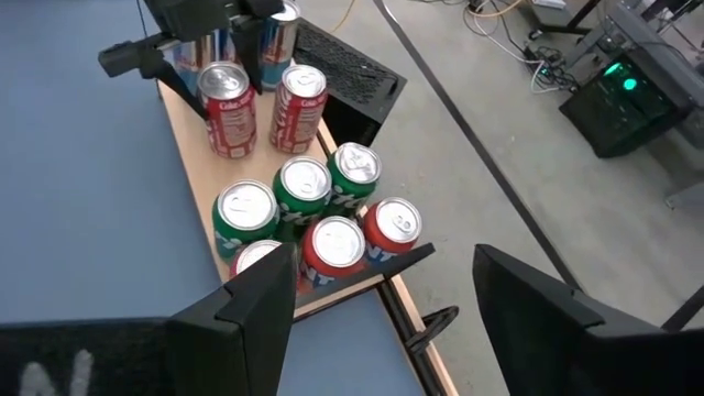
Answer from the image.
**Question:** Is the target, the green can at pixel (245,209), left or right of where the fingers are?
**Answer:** That's left.

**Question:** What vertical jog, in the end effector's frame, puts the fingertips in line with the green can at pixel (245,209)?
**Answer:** The up/down move of the end effector in its own frame that lines it up with the green can at pixel (245,209) is 74 mm down.

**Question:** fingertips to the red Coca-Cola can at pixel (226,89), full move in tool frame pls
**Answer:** The gripper should go 159 mm left, 32 mm up and 323 mm forward.

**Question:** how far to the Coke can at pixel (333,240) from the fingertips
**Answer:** 254 mm away.

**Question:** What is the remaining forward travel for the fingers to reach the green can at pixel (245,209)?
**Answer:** Roughly 223 mm.

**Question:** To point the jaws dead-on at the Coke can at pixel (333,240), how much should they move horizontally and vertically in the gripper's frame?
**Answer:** The in-plane displacement from the gripper axis to the Coke can at pixel (333,240) amounts to 34 mm left and 109 mm down.

